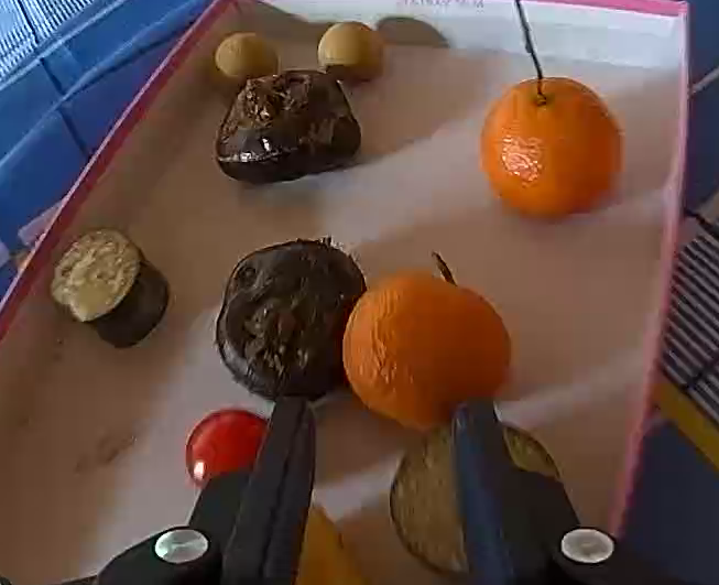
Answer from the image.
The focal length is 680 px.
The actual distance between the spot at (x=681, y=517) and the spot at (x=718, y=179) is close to 106 millimeters.
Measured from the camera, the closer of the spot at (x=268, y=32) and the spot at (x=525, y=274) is the spot at (x=525, y=274).
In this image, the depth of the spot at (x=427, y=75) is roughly 241 millimeters.
